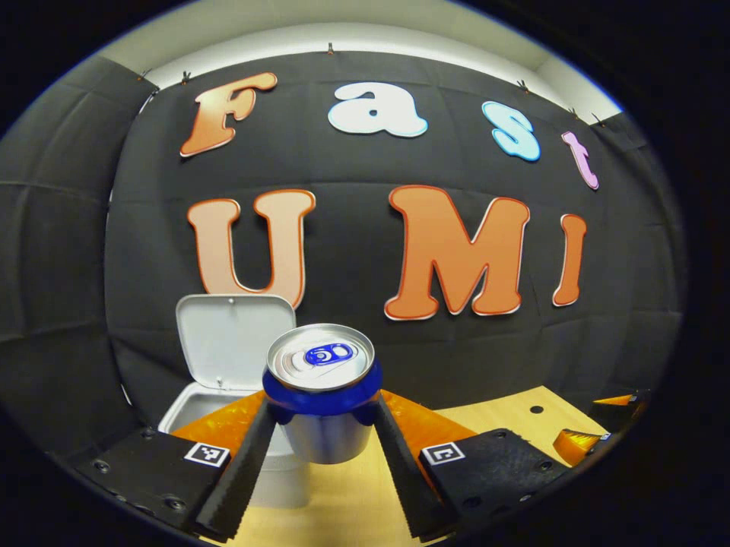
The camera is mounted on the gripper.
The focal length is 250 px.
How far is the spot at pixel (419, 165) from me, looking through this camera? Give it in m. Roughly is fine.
0.37 m
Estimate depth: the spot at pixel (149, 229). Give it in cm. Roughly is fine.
32 cm
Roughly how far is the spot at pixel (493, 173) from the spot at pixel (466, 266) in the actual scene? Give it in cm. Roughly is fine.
22 cm
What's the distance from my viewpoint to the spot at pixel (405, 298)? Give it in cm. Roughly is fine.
39 cm
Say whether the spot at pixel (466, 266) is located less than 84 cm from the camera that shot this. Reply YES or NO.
YES
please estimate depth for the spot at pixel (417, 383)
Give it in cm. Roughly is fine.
41 cm
